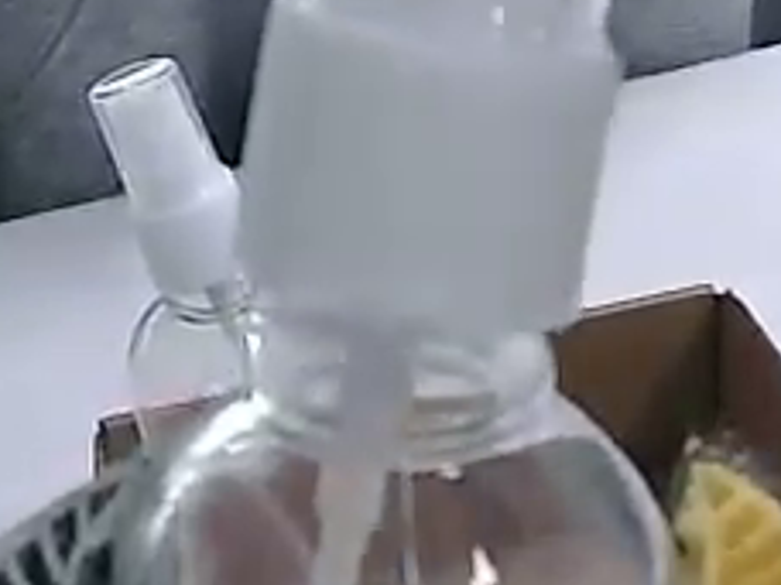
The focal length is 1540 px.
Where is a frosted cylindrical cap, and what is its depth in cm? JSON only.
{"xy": [183, 196], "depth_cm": 31.8}
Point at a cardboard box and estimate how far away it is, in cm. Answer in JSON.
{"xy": [686, 378], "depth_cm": 40.3}
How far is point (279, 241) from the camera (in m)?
0.127
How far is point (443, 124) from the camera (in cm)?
12.2
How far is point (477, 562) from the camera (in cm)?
12.6
